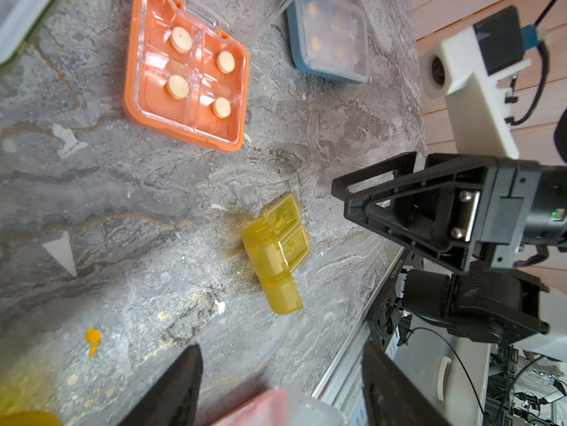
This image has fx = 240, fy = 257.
- If the camera swivels sideways, in which direction, right or left, is the lid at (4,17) lost before it is ever centred?
- Right.
- For a narrow frame that holds only half the photo, right or left, which half should go in so the lid is included?
- Left.
